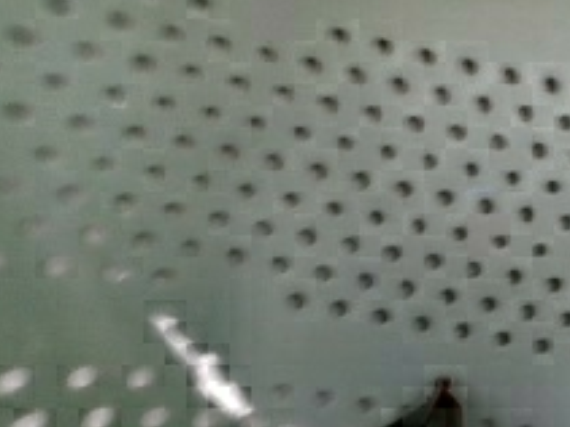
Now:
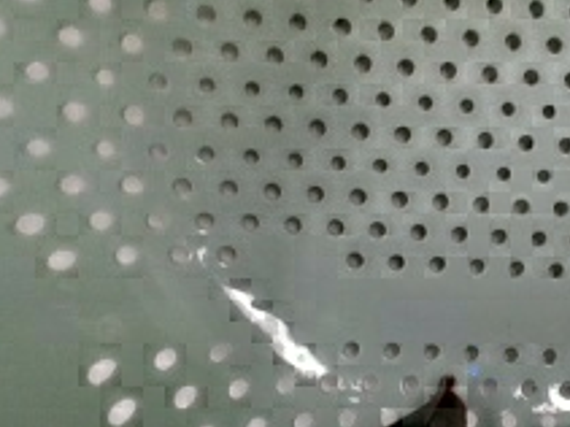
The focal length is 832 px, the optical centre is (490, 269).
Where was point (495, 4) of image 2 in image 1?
out of view
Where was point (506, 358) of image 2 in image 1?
out of view
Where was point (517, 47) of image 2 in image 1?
out of view
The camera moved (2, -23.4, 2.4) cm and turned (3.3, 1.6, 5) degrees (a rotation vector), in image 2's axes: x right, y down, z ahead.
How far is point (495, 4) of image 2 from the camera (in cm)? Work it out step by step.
Same point in image 1: out of view, so can't triangulate
Estimated depth ~ 17.0 cm
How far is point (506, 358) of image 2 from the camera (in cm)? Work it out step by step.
Same point in image 1: out of view, so can't triangulate
Estimated depth ~ 17.6 cm
